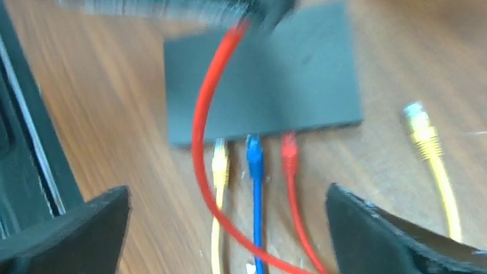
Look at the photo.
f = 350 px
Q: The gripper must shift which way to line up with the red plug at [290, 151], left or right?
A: Right
